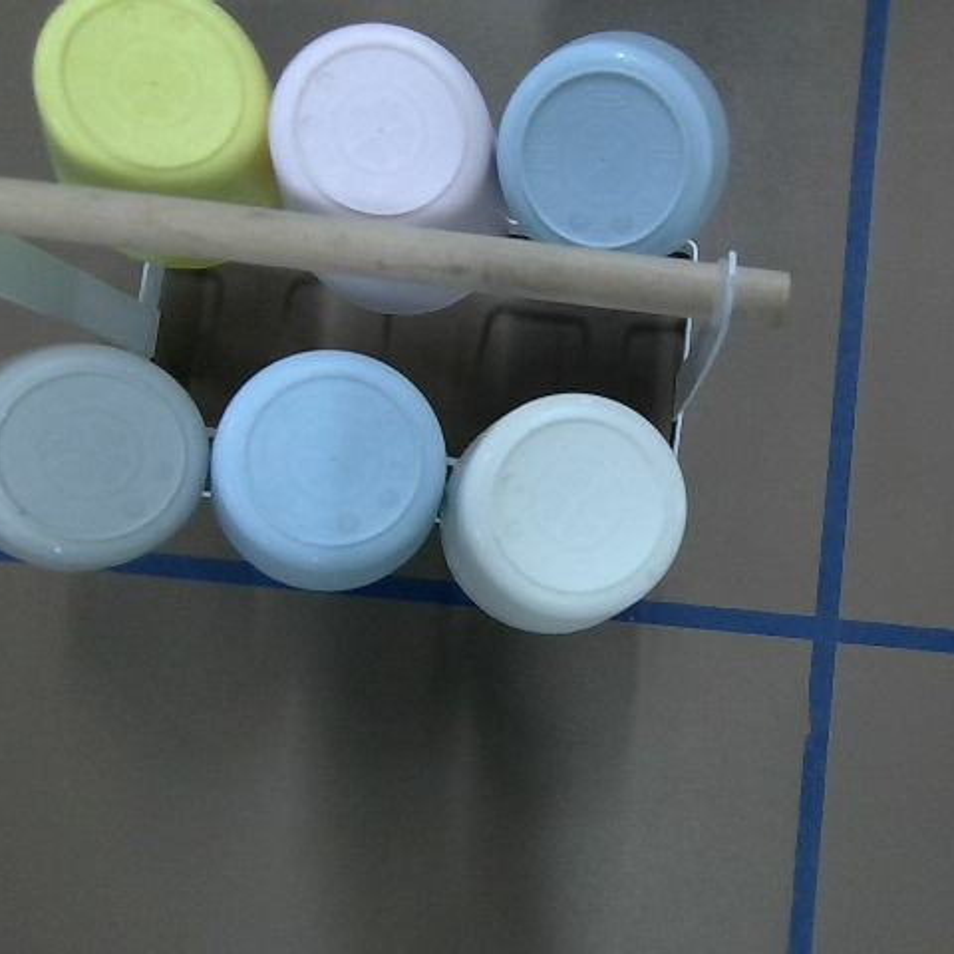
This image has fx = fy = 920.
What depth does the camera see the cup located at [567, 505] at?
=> 23.1 centimetres.
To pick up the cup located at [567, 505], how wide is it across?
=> 6.6 centimetres.
